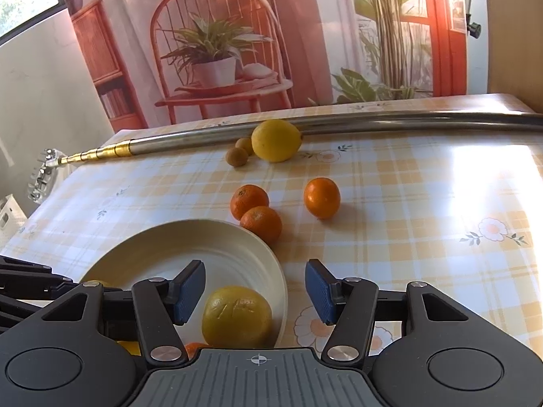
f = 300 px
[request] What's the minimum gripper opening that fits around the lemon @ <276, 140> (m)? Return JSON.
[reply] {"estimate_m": 0.062}
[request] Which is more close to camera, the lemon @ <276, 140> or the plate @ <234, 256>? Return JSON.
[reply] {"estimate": "plate"}
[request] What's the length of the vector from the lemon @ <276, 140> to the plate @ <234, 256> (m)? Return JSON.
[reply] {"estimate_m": 0.163}
